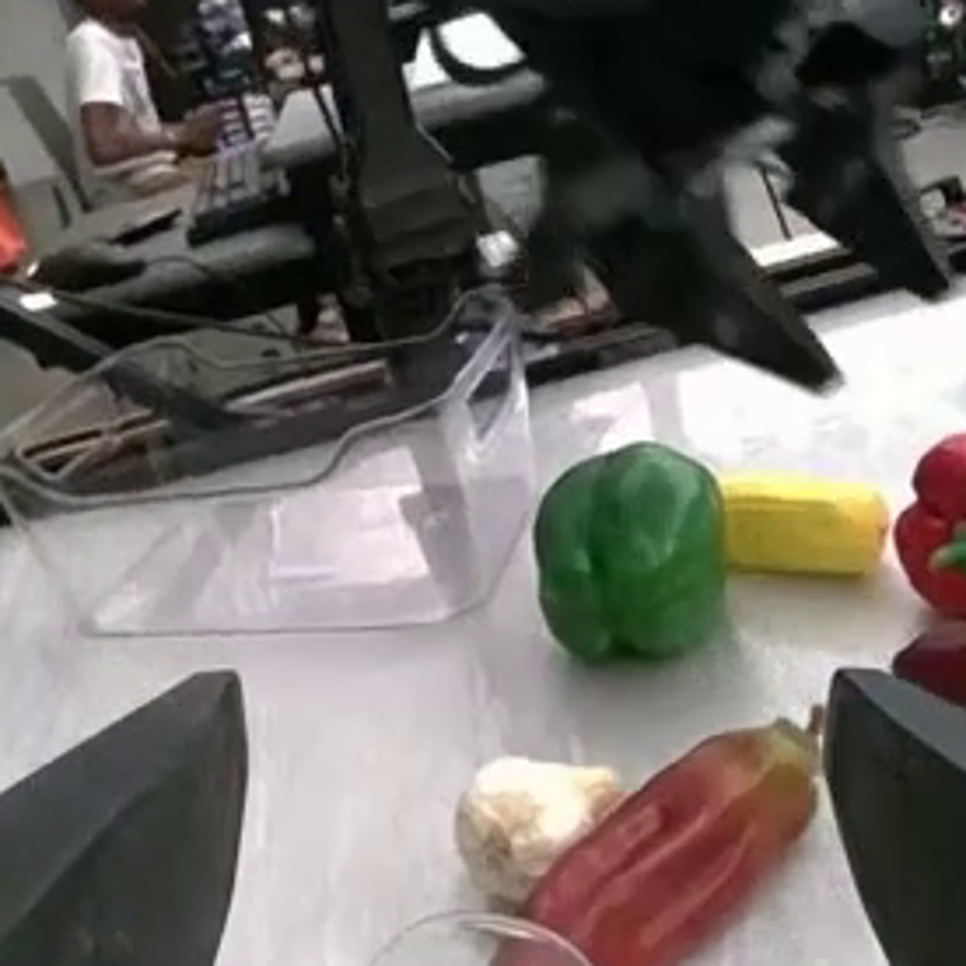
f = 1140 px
Turning the camera which way, right or left, would succeed in moving the red chili at [652, 876] toward the centre of the frame? Answer: right
If this image were displayed normally, would the red chili at [652, 876] show up on the left or right half? Answer: right
